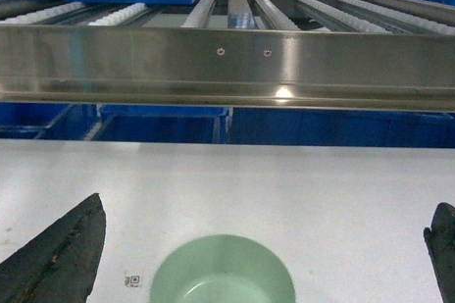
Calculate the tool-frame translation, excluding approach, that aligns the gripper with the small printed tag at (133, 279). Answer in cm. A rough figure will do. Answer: You'd move 11cm to the left and 25cm down.
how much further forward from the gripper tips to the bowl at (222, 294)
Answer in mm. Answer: 157mm more.
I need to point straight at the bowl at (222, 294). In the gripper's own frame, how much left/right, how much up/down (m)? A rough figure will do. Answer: Shift 0.02m to the left and 0.25m down.
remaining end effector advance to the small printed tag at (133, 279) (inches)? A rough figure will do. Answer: 7in in the pointing direction.
